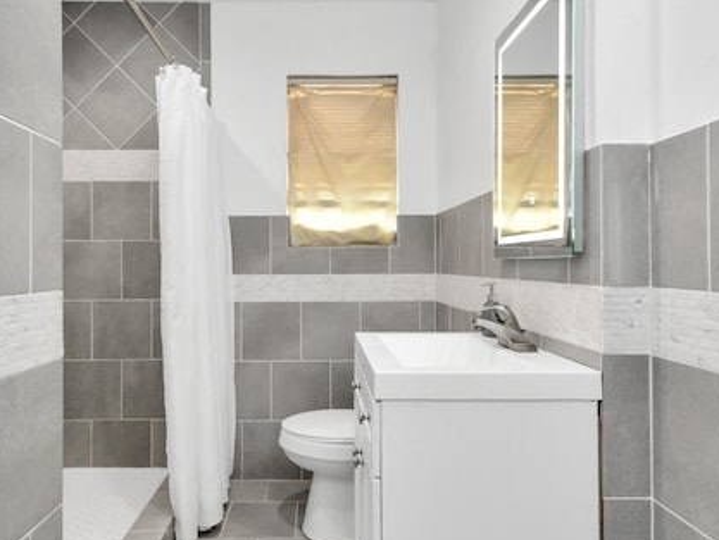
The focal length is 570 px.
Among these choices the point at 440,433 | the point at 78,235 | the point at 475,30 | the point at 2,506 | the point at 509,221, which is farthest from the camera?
the point at 78,235

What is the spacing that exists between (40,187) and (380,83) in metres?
2.24

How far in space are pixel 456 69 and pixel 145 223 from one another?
65.8 inches

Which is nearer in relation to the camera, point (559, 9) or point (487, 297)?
point (559, 9)

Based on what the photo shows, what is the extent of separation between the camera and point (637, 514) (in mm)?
1283

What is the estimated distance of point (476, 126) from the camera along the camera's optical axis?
7.21 feet

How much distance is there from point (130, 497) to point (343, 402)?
1097 mm

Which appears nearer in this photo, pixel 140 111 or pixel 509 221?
pixel 509 221

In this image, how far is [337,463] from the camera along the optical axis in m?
2.23

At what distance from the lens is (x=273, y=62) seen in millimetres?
2861

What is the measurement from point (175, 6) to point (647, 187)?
2.49 metres

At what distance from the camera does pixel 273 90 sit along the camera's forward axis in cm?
286

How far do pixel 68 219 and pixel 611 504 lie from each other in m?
2.62

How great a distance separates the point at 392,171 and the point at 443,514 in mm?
2028

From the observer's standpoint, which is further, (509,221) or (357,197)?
(357,197)

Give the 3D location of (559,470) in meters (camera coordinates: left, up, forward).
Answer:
(-0.43, -0.43, 1.28)

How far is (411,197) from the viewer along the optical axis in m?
2.95

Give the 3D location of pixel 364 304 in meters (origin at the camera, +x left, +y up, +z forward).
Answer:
(-0.02, -0.18, 2.94)

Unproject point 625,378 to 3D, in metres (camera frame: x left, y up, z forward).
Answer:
(-0.57, -0.23, 1.28)

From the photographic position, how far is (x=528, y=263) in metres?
1.72

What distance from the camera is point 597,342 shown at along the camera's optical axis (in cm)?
130

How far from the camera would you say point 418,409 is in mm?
1262

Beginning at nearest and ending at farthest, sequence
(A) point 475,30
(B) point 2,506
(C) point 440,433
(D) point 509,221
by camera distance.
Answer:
(B) point 2,506 → (C) point 440,433 → (D) point 509,221 → (A) point 475,30
